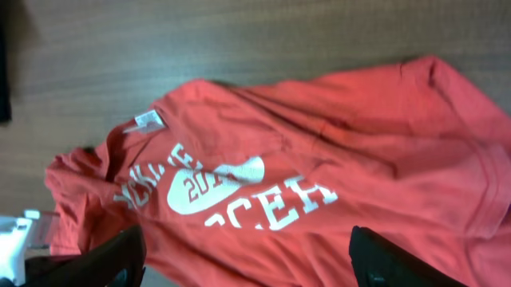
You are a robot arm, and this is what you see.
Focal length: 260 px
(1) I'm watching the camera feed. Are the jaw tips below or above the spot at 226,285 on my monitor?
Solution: In the photo, the jaw tips are above the spot at 226,285.
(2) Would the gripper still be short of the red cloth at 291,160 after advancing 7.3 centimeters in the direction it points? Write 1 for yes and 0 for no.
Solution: 1
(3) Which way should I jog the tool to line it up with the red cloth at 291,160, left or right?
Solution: The answer is right.
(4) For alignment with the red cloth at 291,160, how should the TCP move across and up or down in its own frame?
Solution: You'd move 4.0 centimeters right and 6.1 centimeters down.
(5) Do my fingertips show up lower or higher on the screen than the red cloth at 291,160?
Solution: The fingertips are lower in the frame.
